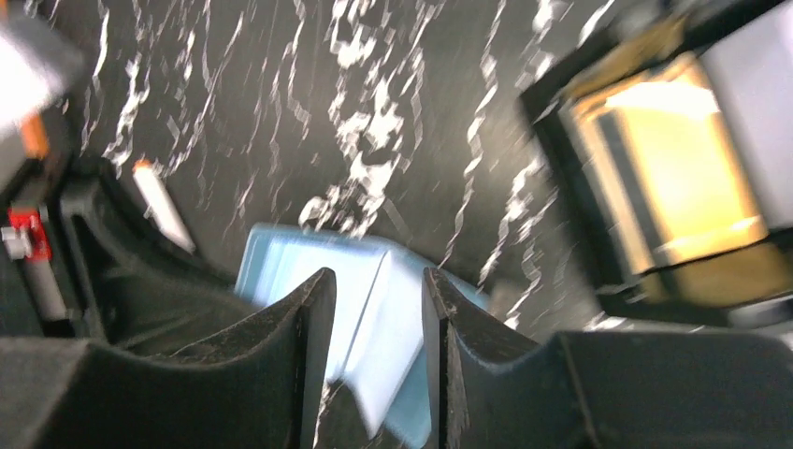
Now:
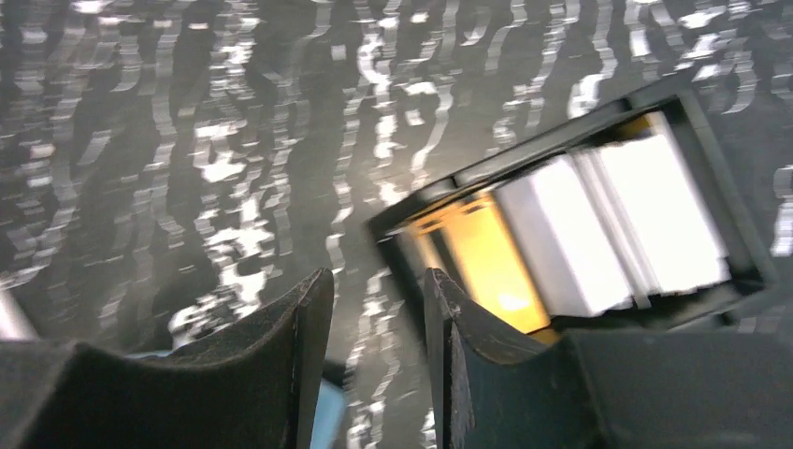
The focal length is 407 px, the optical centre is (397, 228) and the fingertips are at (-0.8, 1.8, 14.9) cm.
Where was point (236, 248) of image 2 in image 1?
[367, 139]
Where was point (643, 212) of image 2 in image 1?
out of view
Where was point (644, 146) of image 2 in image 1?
out of view
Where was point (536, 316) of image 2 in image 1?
[742, 227]
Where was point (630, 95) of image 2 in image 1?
out of view
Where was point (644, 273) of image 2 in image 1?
out of view
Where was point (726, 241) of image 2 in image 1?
out of view
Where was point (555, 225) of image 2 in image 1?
out of view
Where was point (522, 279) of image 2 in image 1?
[727, 173]
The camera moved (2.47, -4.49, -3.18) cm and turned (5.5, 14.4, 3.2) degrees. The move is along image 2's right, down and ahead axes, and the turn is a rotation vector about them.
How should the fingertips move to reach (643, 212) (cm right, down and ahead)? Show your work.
Same point in image 1: out of view, so can't triangulate
Depth ≈ 21.1 cm
Right of the camera ≈ 12.9 cm
Down from the camera ≈ -0.9 cm
From the fingertips = (right, down, depth) - fingertips = (12.9, -0.9, 21.1) - (-0.8, 1.8, 14.9) = (13.7, -2.7, 6.2) cm
Would the fingertips close on that exact spot? no
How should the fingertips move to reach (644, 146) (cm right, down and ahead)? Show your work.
Same point in image 1: out of view, so can't triangulate
Depth ≈ 21.0 cm
Right of the camera ≈ 12.9 cm
Down from the camera ≈ -4.3 cm
From the fingertips = (right, down, depth) - fingertips = (12.9, -4.3, 21.0) - (-0.8, 1.8, 14.9) = (13.7, -6.1, 6.1) cm
Would the fingertips close on that exact spot? no
